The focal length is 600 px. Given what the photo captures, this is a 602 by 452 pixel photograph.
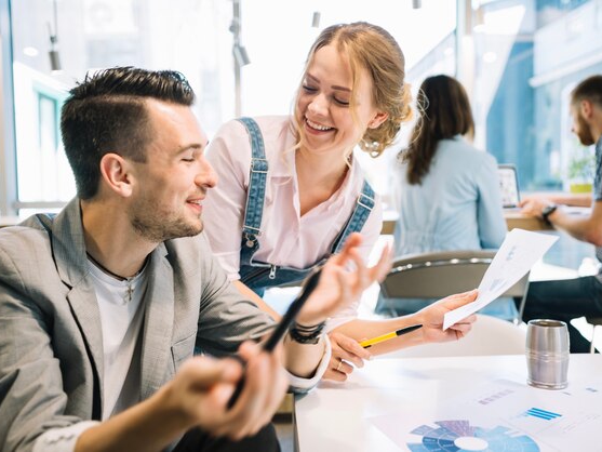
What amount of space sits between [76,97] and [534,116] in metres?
4.47

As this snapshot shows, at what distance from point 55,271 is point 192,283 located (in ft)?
0.97

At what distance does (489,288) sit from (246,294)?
25.9 inches

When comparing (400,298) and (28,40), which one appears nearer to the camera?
(400,298)

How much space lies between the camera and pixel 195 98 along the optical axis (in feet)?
4.31

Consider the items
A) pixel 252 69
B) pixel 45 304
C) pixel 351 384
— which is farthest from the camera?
pixel 252 69

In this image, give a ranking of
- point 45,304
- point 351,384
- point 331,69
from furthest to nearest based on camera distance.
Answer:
point 331,69 → point 351,384 → point 45,304

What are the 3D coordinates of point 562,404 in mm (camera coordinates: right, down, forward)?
(469, 321, 1074)

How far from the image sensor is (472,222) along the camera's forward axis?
9.21 feet

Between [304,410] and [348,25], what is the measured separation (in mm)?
1082

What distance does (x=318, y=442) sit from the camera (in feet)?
3.13

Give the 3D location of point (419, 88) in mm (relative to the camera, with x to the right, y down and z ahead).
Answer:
(519, -602, 2625)

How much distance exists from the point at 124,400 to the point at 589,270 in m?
4.05

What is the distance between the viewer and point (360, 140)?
1749 millimetres

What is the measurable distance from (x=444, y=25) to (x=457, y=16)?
128 millimetres

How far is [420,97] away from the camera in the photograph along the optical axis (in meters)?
2.85

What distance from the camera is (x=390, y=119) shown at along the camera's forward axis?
180cm

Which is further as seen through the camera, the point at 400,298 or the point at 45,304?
the point at 400,298

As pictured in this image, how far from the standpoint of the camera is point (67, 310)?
101 centimetres

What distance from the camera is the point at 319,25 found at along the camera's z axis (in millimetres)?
4502

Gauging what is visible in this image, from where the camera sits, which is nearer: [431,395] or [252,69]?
[431,395]

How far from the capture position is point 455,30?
5012mm

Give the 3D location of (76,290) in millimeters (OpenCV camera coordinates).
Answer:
(-387, 111, 1044)
